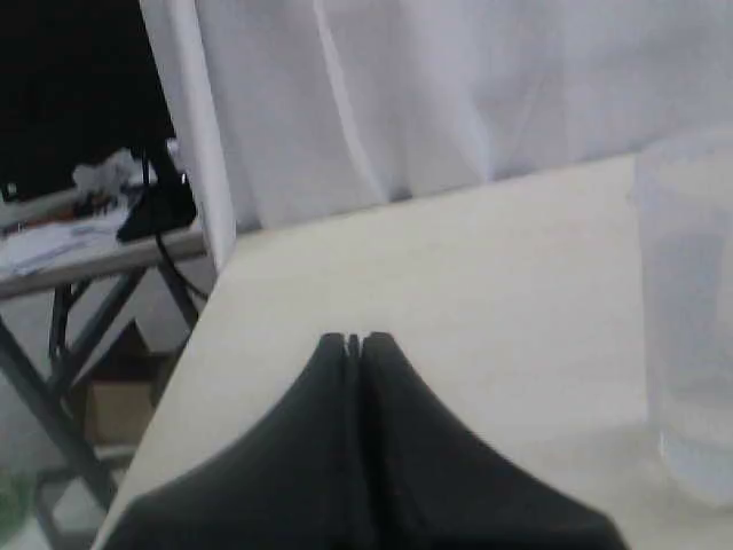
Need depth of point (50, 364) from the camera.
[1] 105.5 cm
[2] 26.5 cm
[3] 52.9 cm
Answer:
1
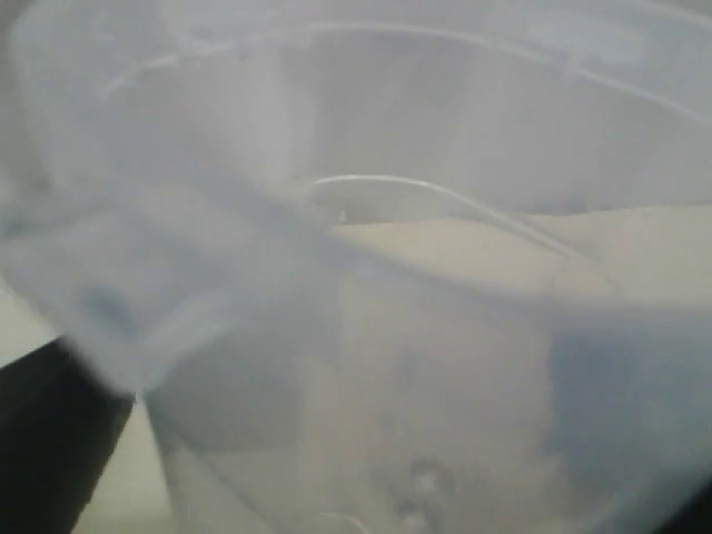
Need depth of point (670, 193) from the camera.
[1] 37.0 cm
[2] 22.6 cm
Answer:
1
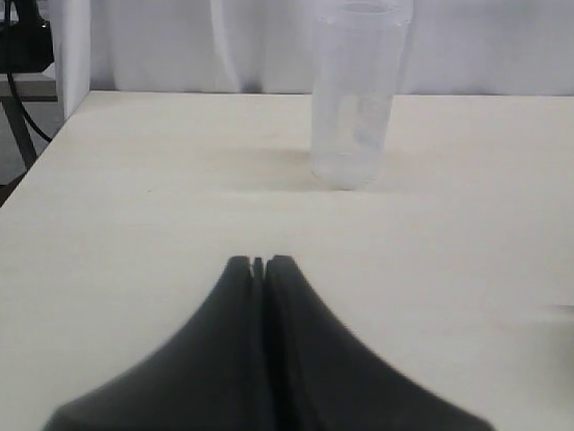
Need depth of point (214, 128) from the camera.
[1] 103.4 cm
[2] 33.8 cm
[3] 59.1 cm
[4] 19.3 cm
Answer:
3
